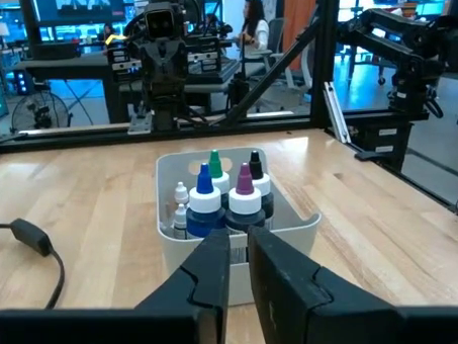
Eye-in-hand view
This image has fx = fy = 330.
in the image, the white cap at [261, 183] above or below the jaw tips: Above
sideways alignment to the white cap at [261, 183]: Right 1.5 in
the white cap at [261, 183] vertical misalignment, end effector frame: Down 1.9 in
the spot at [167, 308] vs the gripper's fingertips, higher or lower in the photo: Lower
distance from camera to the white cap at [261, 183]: 11.4 in
